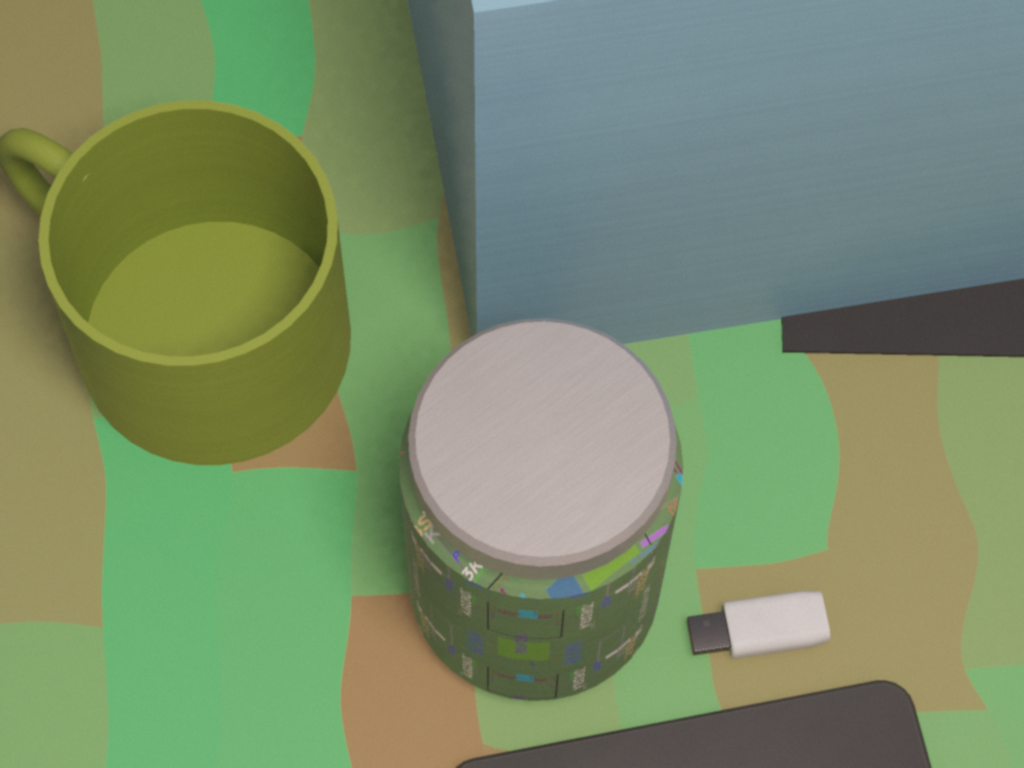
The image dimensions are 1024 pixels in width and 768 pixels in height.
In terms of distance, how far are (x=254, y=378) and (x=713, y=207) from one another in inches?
5.91

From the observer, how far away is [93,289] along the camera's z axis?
0.81m

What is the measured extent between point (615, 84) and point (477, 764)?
0.732 ft

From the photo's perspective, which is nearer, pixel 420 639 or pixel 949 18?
pixel 949 18

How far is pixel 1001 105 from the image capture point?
71.0 cm

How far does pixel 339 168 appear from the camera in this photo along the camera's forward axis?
845mm

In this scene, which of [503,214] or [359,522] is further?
[359,522]

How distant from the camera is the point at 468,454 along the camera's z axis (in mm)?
666

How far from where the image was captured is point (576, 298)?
779mm

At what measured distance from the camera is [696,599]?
782 millimetres

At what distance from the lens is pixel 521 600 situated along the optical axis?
0.67 m

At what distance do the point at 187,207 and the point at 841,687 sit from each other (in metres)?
0.27

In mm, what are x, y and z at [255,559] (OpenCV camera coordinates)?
(-83, 57, 786)

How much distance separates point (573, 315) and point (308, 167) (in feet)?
0.33

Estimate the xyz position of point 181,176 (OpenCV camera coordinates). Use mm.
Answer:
(-109, -68, 799)

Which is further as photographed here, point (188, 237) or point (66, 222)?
point (188, 237)

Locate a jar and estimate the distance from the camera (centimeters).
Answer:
(538, 507), 66.0 centimeters

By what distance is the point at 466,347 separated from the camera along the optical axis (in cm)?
67.9
